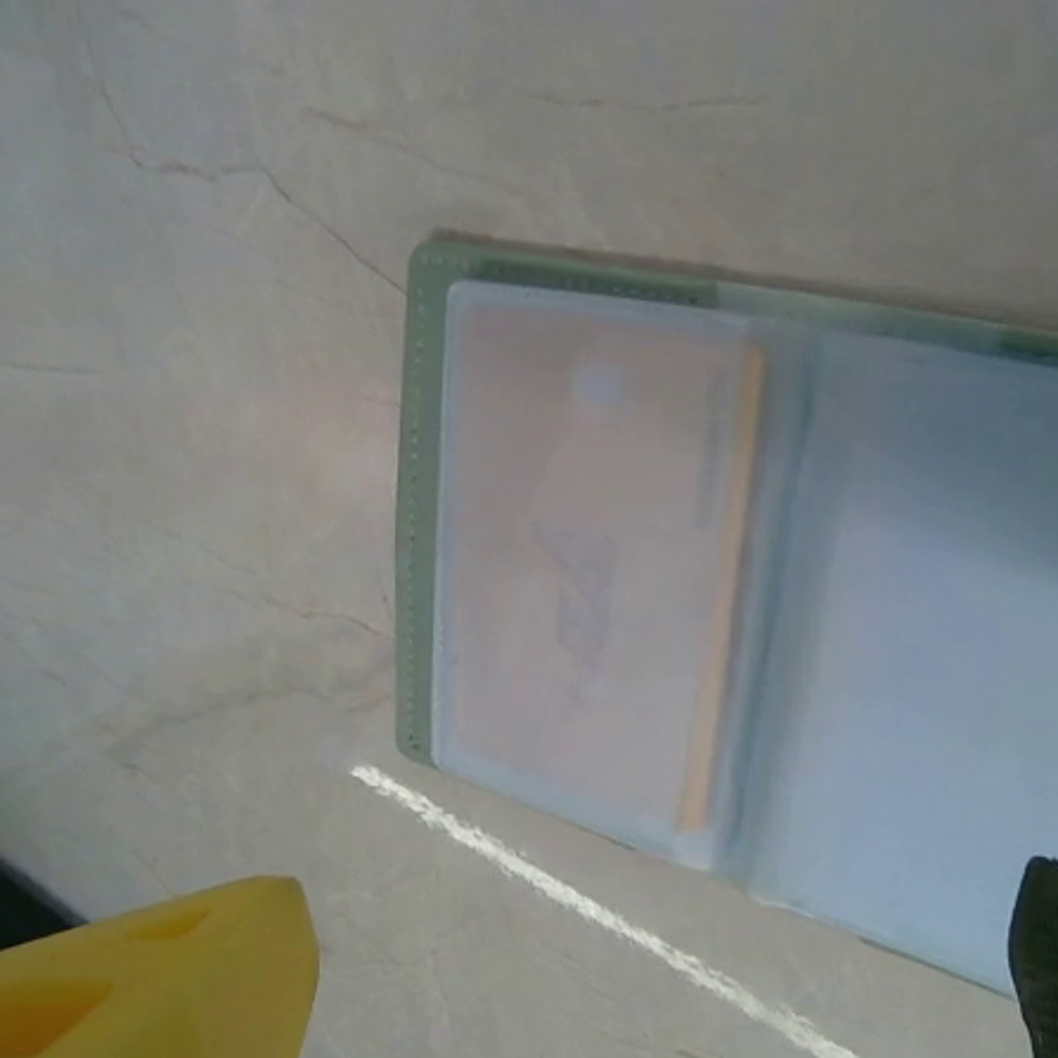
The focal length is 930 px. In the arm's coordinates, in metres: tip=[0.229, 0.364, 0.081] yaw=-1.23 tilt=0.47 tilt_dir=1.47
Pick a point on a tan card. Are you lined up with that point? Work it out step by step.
Tan card: pixel (590, 571)
Where the gripper would land: (830, 694)
Gap right in the picture ≈ -0.044 m
Gap up in the picture ≈ 0.016 m
Picture right, in the arm's axes = (cos(yaw), sin(yaw)) = (cos(-1.23), sin(-1.23)) = (0.334, -0.942)
Picture up, in the arm's axes = (-sin(yaw), cos(yaw)) = (0.942, 0.334)
Move = gap right · picture right + gap up · picture up = -0.044 · (0.334, -0.942) + 0.016 · (0.942, 0.334) = (0.000, 0.047) m
New position = tip + move = (0.229, 0.364) + (0.000, 0.047) = (0.229, 0.411) m
Length of the move = √(0.000² + 0.047²) = 0.047 m
Lined up (within 0.02 m)? 0.047 ≥ 0.02, so no
